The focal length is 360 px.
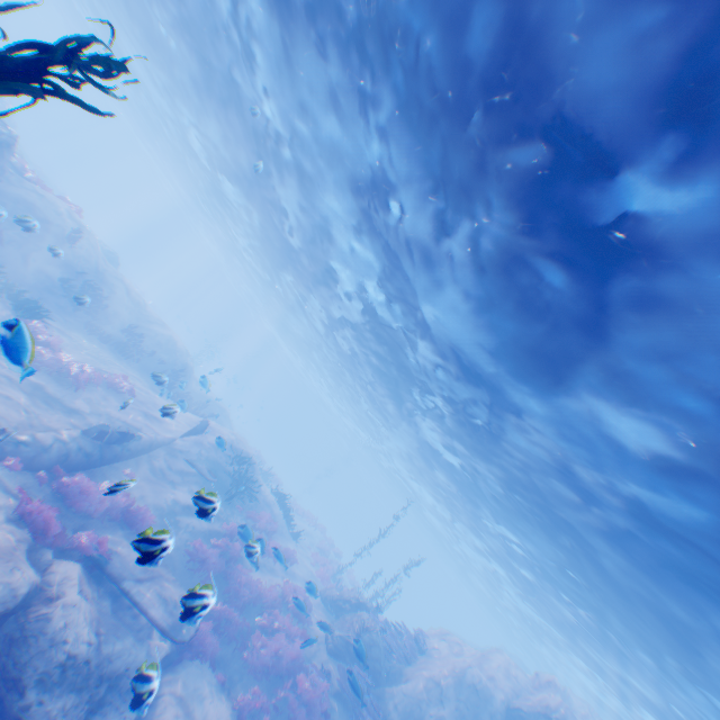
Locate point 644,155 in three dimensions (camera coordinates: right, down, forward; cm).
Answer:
(437, -314, 554)

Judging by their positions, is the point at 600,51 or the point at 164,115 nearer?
the point at 600,51

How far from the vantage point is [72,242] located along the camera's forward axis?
749 inches

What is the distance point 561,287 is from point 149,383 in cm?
2096

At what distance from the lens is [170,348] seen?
2409cm

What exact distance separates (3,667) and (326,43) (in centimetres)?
1566

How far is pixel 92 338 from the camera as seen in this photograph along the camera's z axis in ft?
63.2

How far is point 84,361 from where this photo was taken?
16.3m

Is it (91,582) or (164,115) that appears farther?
(164,115)

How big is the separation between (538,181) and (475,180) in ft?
5.38

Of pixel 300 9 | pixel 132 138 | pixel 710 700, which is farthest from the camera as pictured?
pixel 132 138

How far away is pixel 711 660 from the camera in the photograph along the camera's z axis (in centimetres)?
1233

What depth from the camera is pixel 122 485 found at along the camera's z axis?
5051 millimetres

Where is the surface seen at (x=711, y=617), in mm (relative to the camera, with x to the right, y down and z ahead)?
(10651, 7788, 10906)

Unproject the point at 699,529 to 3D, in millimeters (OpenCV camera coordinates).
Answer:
(8664, 4325, 9195)

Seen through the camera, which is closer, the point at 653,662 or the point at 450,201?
the point at 450,201

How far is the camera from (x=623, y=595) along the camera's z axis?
14.8 m

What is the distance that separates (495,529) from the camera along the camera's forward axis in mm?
24156

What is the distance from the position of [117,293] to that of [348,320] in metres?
14.1

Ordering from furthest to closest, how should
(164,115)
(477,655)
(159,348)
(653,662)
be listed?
(164,115) > (159,348) > (477,655) > (653,662)

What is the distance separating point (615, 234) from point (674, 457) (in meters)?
5.67

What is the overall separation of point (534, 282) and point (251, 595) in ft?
49.3

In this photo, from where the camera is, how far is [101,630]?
333 inches
